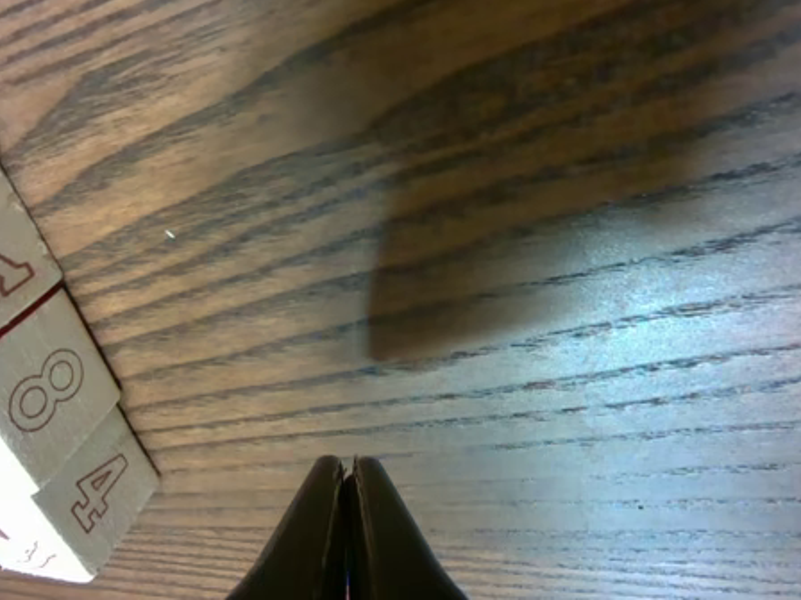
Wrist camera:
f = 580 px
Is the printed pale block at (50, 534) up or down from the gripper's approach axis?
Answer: Down
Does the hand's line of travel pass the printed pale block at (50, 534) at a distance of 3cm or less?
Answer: No
